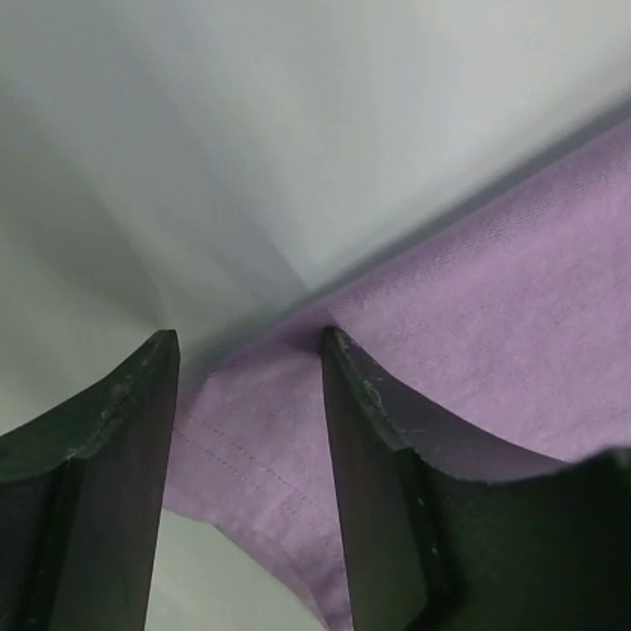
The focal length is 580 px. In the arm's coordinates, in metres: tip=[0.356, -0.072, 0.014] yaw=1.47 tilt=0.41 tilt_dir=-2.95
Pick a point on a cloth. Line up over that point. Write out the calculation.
Cloth: pixel (562, 318)
Where the gripper would land: (246, 329)
Gap right in the image ≈ 0.078 m
Gap up in the image ≈ 0.009 m
Image right, in the arm's axes = (cos(yaw), sin(yaw)) = (cos(1.47), sin(1.47)) = (0.101, 0.995)
Image up, in the arm's axes = (-sin(yaw), cos(yaw)) = (-0.995, 0.101)
Move = gap right * image right + gap up * image up = 0.078 * (0.101, 0.995) + 0.009 * (-0.995, 0.101) = (-0.001, 0.079) m
Target = tip + move = (0.356, -0.072) + (-0.001, 0.079) = (0.355, 0.007) m
Distance to move = sqrt((-0.001)^2 + 0.079^2) = 0.079 m
Already lined up (within 0.02 m)? 0.079 >= 0.02, so no
